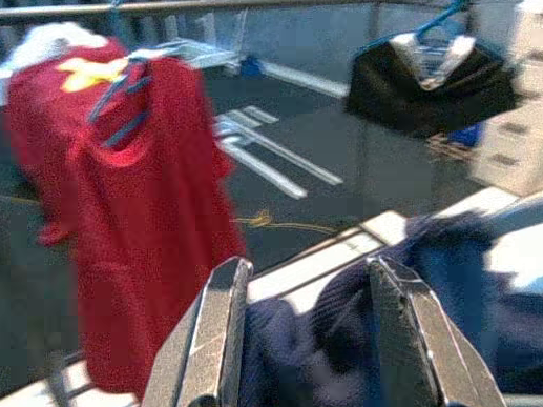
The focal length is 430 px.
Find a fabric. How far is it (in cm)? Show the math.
Pixel: (470, 98)
Edges: (350, 87), (514, 93)
Size in pixels = sqrt((514 - 350)^2 + (93 - 87)^2) = 164 px
Actual size ≈ 36.1 cm
Depth = focal length * actual size / size in pixels = 430 * 36.1 / 164 = 94.7 cm
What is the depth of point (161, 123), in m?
0.561
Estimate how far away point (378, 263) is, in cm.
10.4
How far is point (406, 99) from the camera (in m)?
0.953
